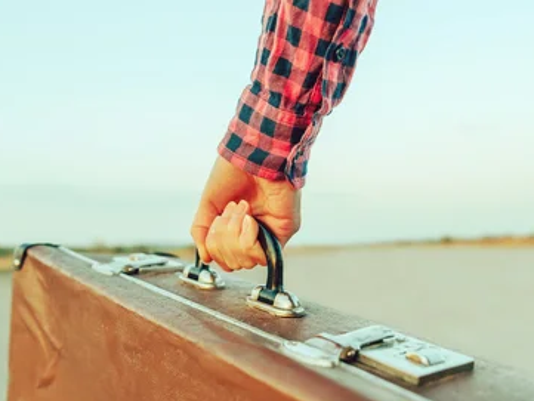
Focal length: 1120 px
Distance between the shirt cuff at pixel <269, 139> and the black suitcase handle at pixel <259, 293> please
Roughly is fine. 150 millimeters
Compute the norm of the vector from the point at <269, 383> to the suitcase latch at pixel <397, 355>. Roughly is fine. 92 millimeters
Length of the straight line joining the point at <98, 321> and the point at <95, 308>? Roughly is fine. 14 millimeters
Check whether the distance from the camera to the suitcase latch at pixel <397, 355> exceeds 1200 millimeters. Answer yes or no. no
